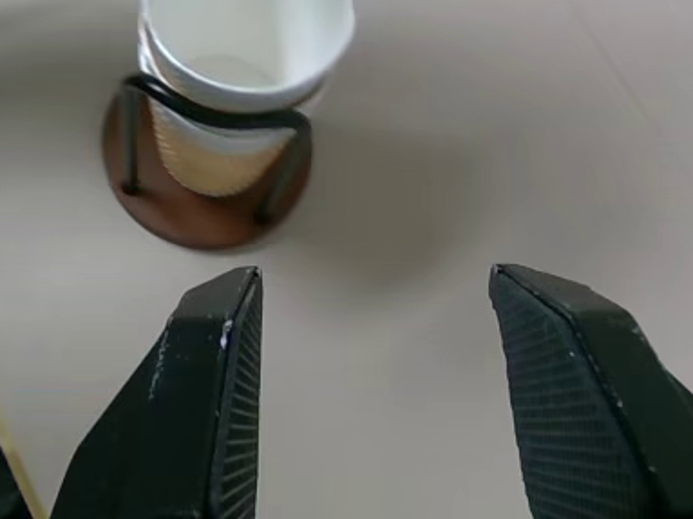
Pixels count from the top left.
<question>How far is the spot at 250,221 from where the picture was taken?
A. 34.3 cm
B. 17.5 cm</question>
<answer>A.</answer>
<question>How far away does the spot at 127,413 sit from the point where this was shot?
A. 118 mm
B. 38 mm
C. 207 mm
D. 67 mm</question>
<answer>D.</answer>
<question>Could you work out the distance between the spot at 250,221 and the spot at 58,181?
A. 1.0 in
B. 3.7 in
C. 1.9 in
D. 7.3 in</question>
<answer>B.</answer>
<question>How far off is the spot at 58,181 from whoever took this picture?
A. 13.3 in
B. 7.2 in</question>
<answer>A.</answer>
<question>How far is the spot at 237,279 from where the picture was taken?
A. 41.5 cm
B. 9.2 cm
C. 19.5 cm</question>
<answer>B.</answer>
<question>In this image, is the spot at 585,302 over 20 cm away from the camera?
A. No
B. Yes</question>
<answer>A.</answer>
